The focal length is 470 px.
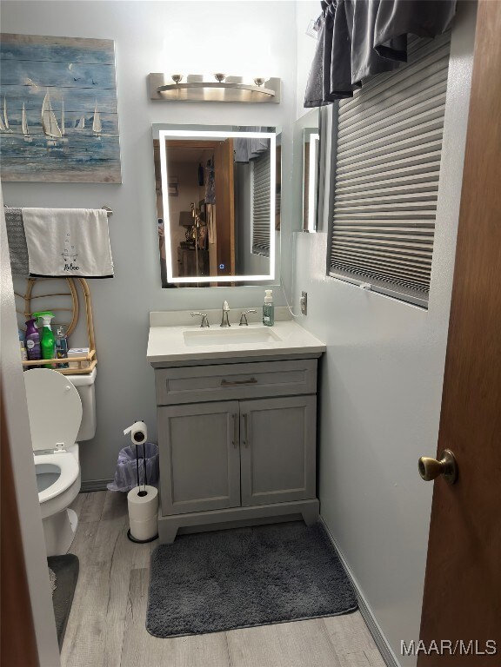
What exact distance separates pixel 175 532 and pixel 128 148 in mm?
1839

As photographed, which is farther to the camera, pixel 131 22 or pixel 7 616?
pixel 131 22

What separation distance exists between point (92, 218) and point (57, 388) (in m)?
0.83

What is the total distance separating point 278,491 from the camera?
2217 mm

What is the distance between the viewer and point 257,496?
86.4 inches

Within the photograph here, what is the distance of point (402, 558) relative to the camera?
142 cm

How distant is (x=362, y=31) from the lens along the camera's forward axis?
1.31 metres

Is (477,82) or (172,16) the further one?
(172,16)

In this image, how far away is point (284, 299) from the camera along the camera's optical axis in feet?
8.51

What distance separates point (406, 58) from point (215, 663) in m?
1.91

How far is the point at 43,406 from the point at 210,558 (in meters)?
1.02

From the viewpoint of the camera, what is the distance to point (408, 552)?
138 cm

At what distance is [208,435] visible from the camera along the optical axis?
82.6 inches

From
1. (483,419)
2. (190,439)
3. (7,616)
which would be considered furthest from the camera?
(190,439)

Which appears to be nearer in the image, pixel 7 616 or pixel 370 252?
pixel 7 616

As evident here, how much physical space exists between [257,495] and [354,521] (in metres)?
0.53

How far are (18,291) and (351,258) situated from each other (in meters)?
1.63

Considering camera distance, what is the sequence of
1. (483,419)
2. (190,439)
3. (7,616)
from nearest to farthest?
(7,616), (483,419), (190,439)

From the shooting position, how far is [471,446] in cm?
81

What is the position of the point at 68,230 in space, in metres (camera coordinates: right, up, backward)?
(-0.87, 0.49, -2.25)

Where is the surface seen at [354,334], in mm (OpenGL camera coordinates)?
(382, -5, -1729)

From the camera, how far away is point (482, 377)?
775 mm

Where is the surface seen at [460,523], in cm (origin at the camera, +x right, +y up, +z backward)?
(38, -35, -86)
